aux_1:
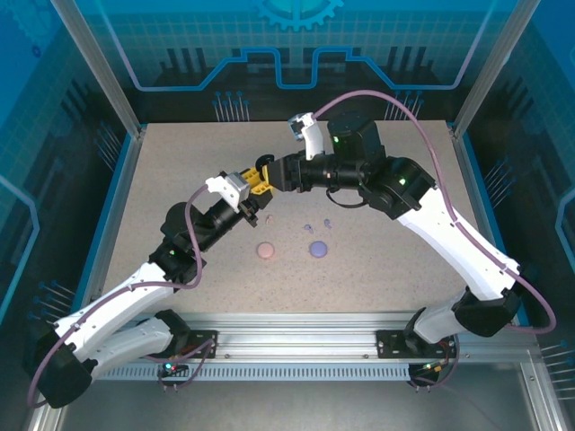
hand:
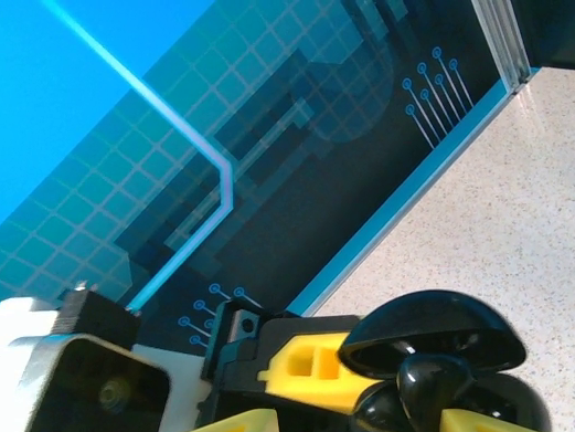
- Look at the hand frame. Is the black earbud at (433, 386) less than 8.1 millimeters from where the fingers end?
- No
